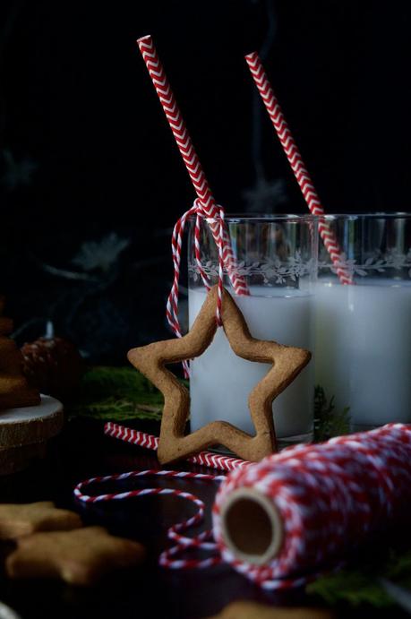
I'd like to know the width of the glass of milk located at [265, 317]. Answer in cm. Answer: ~5.6 cm.
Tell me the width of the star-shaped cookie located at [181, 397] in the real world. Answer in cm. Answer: ~6.8 cm.
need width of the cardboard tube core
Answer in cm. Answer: ~2.8 cm.
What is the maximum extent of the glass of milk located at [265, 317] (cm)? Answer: ~9.7 cm.
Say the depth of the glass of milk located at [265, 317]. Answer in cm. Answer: ~63.3 cm.
